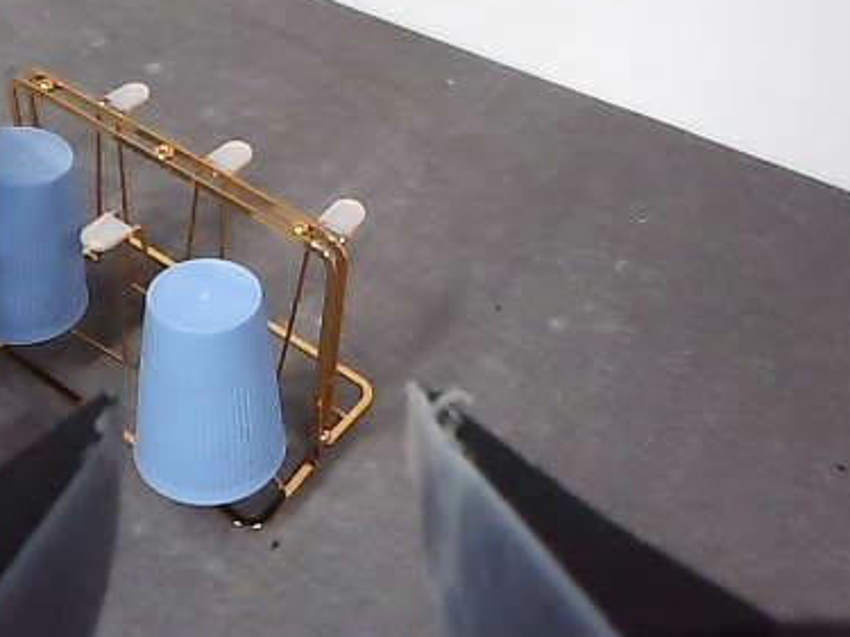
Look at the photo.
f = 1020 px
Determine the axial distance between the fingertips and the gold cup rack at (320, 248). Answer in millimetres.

Roughly 332 millimetres

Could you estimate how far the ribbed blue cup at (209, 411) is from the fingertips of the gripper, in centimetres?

Roughly 36.1 centimetres

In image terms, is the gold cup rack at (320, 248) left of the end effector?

No

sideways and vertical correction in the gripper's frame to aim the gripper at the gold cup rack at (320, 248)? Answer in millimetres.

18 millimetres right, then 115 millimetres down

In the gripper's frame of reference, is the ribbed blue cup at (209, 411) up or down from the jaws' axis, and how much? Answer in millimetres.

189 millimetres down

